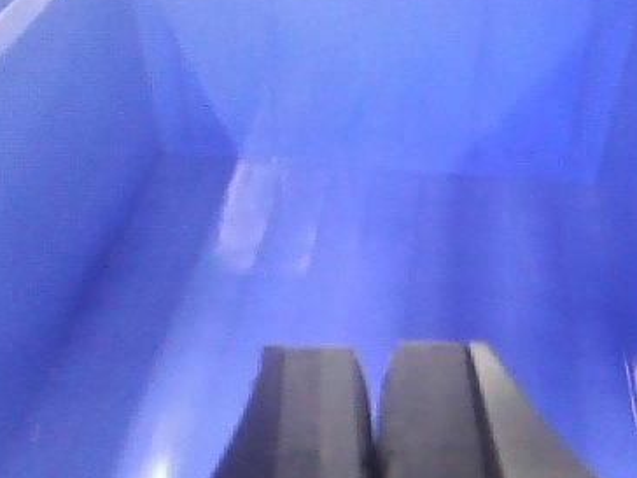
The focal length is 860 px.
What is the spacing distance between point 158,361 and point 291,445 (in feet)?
1.320

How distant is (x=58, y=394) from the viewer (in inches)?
18.47

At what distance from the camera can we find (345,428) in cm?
9.5

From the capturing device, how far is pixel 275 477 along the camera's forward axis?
8.8 cm

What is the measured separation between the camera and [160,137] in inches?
24.12

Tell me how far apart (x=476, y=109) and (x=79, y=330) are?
28.6 cm

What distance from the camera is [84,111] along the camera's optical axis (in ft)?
1.635

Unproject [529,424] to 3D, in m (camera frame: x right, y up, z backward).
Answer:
(0.023, -0.020, -0.095)

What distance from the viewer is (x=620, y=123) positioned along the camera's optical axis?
0.535 metres

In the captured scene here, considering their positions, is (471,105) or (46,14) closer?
(46,14)

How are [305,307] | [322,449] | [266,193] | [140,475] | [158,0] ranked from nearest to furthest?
[322,449] < [140,475] < [305,307] < [158,0] < [266,193]

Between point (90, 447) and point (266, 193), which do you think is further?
point (266, 193)

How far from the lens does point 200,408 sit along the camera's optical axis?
0.459 metres

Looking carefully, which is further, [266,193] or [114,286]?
[266,193]

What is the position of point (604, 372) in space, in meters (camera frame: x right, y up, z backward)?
(0.154, -0.071, -0.466)

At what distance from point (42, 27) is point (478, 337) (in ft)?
0.936

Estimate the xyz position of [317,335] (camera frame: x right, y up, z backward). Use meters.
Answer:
(0.000, -0.054, -0.494)

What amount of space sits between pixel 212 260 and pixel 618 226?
25.0cm

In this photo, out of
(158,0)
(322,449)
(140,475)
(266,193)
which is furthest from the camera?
(266,193)

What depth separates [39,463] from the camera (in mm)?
439

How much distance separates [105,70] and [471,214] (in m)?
0.248

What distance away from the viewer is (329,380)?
10.4cm
